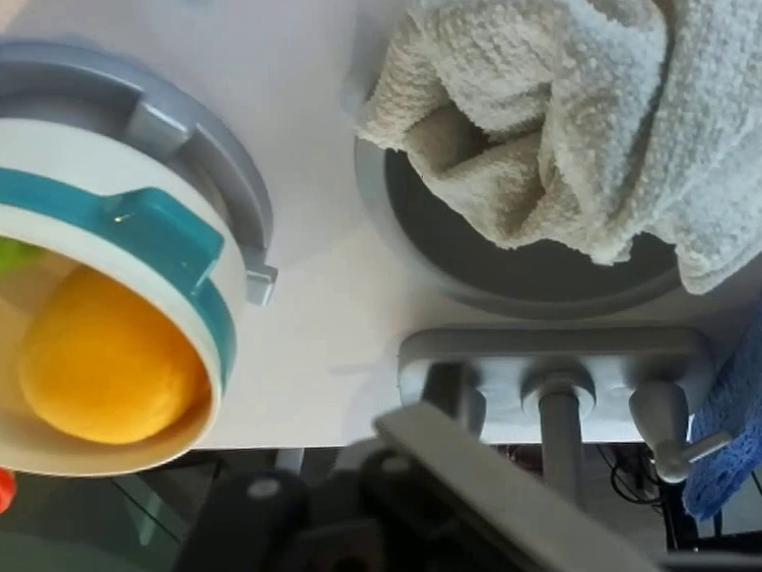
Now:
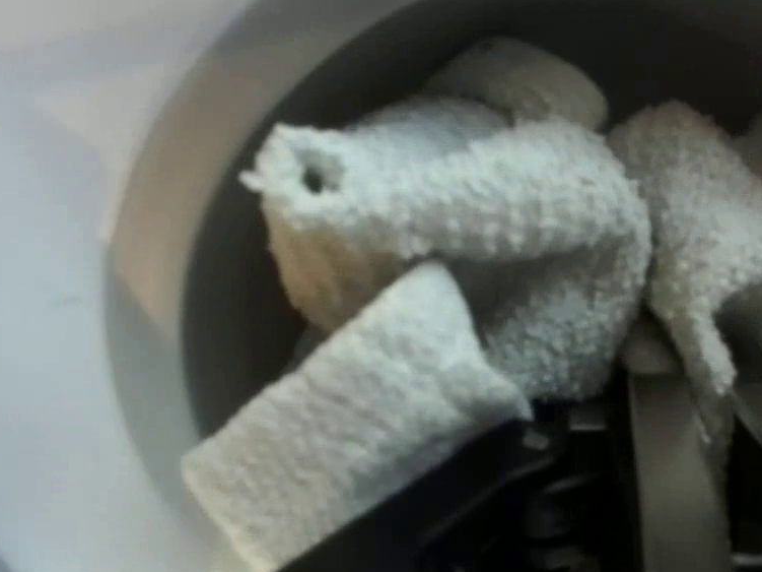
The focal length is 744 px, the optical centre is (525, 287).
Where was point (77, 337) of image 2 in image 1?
[347, 104]
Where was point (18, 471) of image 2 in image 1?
[295, 157]
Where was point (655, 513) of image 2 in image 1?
on the gripper
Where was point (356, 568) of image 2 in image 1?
on the gripper
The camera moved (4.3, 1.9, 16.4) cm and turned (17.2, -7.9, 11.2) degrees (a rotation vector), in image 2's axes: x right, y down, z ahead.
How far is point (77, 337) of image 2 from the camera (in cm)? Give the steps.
Match in image 1: (347, 104)
Lens distortion: small
Without the rotation = (347, 104) rotated by (-17.2, 7.9, -11.2) degrees = (446, 358)
Shift in x = 446 − 77 = 369 px
Pixels from centre = 446 − 525 = -79 px
Depth = (focal length × move right − pixels from centre × move ahead) ÷ shift = (744 × 4.3 − (-79) × 16.4) ÷ 369 = (3199.2 − (-1295.6)) ÷ 369 = 4494.8 ÷ 369 = 12.2 cm
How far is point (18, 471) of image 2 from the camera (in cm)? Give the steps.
Match in image 1: (295, 157)
Lens distortion: small
Without the rotation = (295, 157) rotated by (-17.2, 7.9, -11.2) degrees = (405, 418)
Shift in x = 405 − 18 = 387 px
Pixels from centre = 405 − 525 = -120 px
Depth = (focal length × move right − pixels from centre × move ahead) ÷ shift = (744 × 4.3 − (-120) × 16.4) ÷ 387 = (3199.2 − (-1968)) ÷ 387 = 5167.2 ÷ 387 = 13.4 cm
